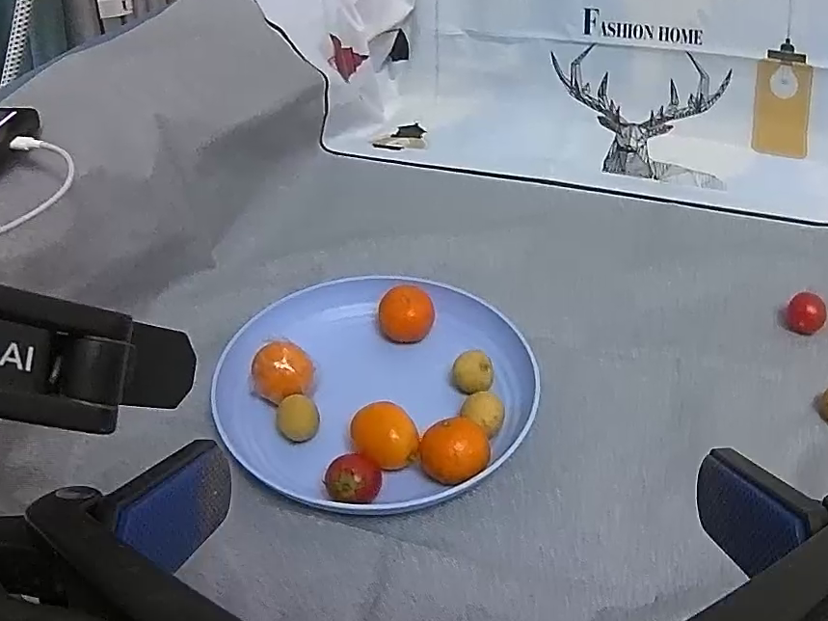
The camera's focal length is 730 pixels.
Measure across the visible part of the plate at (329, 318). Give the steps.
Actual size ≈ 19.7 cm
Edge pixels: (211, 395), (539, 395)
Size in the image = 539 - 211 = 328 px
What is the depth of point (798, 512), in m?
0.09
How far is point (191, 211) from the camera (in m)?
0.52
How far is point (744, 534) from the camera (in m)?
0.11
